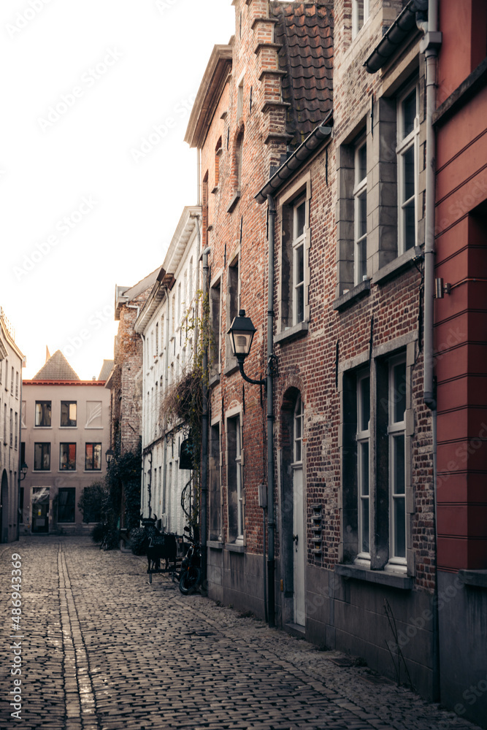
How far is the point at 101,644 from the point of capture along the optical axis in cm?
1105

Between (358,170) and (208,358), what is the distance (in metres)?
8.53

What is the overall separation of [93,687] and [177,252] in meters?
17.9

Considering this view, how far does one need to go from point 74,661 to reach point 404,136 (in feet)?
22.3

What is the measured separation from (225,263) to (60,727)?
11869mm

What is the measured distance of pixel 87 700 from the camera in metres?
7.75

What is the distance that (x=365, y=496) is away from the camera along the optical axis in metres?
9.87

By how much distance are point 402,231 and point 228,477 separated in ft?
27.5

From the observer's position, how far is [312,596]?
11.0m

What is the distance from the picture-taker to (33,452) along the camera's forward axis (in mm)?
58969

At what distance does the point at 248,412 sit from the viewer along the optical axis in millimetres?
14805

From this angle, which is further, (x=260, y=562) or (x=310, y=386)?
(x=260, y=562)

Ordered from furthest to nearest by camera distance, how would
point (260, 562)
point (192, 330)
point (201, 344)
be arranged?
1. point (192, 330)
2. point (201, 344)
3. point (260, 562)

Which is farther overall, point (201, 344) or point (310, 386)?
point (201, 344)

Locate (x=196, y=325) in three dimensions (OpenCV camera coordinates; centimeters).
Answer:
(-109, -90, 2006)

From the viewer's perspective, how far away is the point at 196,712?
7094 mm

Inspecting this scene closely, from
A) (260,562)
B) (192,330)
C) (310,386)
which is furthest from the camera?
(192,330)

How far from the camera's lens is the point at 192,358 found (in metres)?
21.2

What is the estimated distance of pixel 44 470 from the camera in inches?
2311

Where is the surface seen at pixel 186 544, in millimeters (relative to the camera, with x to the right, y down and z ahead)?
(-1308, 4117, 20047)

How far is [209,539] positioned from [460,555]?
1142 cm

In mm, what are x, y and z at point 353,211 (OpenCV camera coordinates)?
(1349, -1893, 10750)

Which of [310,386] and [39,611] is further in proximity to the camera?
[39,611]
